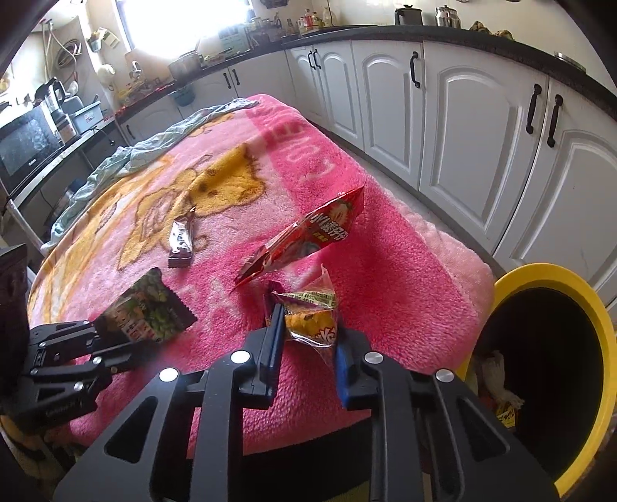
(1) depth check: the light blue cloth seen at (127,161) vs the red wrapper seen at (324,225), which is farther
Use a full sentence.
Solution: Of the pair the light blue cloth seen at (127,161) and the red wrapper seen at (324,225), the one farther out is the light blue cloth.
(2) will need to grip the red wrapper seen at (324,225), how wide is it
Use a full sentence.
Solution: The red wrapper seen at (324,225) is roughly 2.3 cm across.
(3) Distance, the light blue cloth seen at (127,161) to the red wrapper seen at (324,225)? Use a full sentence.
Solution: The actual distance between the light blue cloth seen at (127,161) and the red wrapper seen at (324,225) is close to 64.0 cm.
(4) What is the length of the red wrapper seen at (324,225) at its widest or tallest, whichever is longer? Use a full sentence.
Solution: The maximum extent of the red wrapper seen at (324,225) is roughly 10.1 cm.
